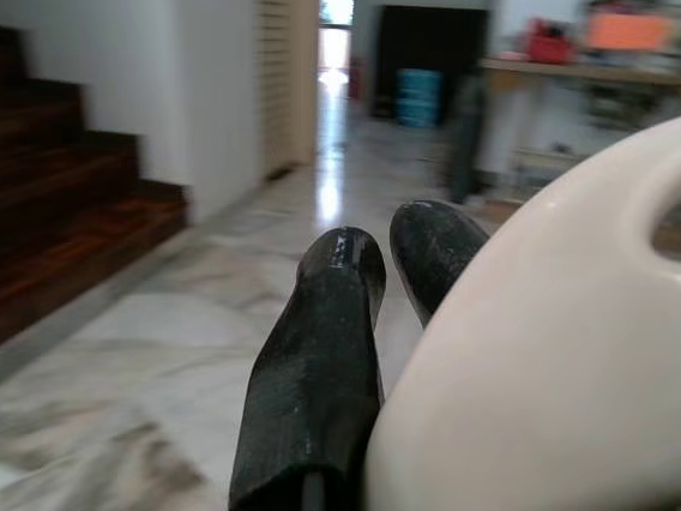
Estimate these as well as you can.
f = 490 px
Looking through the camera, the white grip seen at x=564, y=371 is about 7 cm away.
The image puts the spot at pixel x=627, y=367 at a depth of 7 cm.
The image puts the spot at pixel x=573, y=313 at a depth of 7 cm.
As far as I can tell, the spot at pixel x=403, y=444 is 9 cm from the camera.
